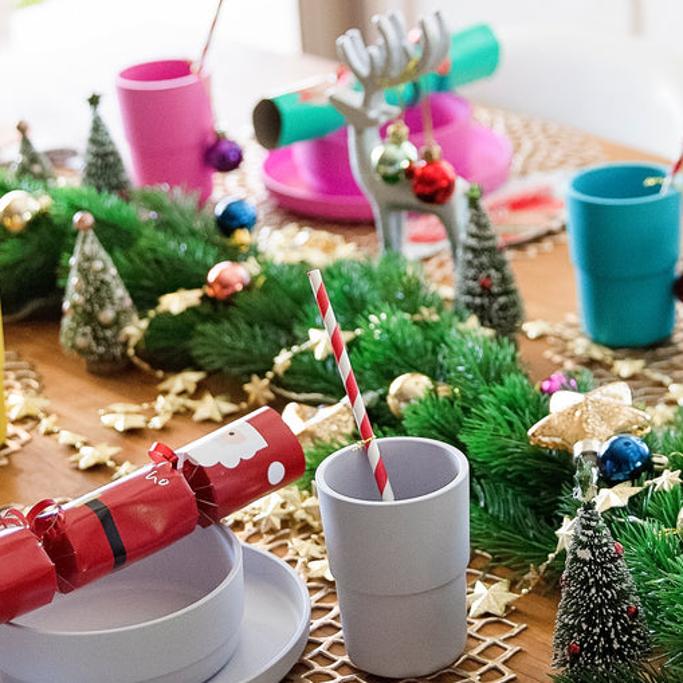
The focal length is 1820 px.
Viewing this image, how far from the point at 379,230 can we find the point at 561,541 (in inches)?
18.0

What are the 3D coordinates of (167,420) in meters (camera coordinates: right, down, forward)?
(-0.11, 0.05, 1.17)

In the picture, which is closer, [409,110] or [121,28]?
[409,110]

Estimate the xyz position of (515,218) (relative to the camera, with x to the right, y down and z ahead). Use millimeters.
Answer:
(138, -98, 1444)

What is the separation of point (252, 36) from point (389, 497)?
3.89 m

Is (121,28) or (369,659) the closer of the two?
(369,659)

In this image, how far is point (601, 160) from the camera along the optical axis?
1552 mm

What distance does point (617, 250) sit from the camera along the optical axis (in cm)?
119

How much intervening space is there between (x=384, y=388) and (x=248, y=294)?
6.7 inches

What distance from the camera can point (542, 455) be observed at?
1000mm

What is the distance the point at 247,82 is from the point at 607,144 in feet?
1.26

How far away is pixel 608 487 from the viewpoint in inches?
37.7

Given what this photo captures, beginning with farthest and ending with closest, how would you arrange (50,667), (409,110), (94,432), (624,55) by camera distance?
(624,55)
(409,110)
(94,432)
(50,667)

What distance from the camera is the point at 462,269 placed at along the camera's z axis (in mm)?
1222

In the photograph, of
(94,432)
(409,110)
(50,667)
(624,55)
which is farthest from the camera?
(624,55)

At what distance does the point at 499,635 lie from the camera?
92 centimetres

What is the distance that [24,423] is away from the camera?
1.18m

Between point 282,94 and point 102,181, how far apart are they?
174 millimetres

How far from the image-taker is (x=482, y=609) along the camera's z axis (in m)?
0.94

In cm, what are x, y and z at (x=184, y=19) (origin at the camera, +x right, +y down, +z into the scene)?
(-40, -81, 456)

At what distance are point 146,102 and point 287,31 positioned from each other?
3.30m

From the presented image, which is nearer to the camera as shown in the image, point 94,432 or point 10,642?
point 10,642

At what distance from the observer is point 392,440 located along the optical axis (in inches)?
34.2
